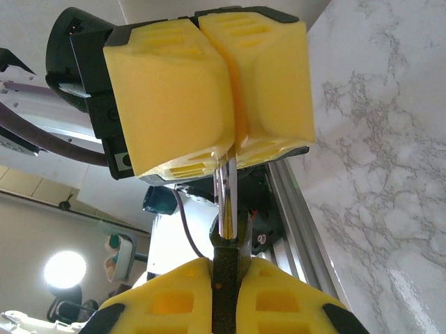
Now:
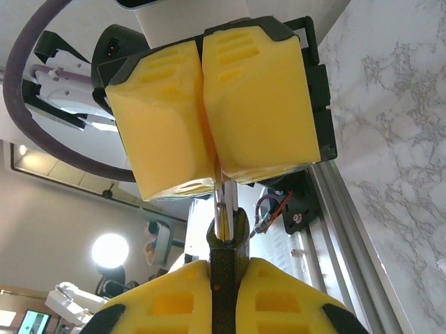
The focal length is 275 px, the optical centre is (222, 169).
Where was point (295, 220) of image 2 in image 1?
[259, 241]
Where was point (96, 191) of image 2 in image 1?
[51, 203]
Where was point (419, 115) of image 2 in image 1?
[373, 142]
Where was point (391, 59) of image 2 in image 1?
[348, 87]
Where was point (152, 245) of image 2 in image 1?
[113, 261]
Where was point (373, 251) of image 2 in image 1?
[334, 275]
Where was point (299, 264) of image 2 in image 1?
hidden
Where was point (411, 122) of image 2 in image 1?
[367, 149]
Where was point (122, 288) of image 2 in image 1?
[78, 308]
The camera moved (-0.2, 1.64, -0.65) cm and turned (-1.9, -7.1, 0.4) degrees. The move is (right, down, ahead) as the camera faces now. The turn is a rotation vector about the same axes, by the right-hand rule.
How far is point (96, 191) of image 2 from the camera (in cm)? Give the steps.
In image 1: (51, 203)
Lens distortion: small
Without the rotation = (51, 203) rotated by (1.9, 7.1, -0.4) degrees = (96, 193)
Shift in y = 193 − 191 = 2 px, too small to triangulate
Depth ≈ 318.6 cm
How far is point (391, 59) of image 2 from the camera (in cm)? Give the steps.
In image 1: (348, 87)
Lens distortion: small
Without the rotation = (348, 87) rotated by (1.9, 7.1, -0.4) degrees = (393, 70)
Shift in y = 70 − 59 = 11 px
Pixels from centre = 70 − 169 = -99 px
Depth = (focal length × move down − pixels from centre × move ahead) / shift = (275 × 1.64 − (-99) × (-0.65)) / 11 = (451 − 64.35) / 11 = 386.65 / 11 = 35.1 cm
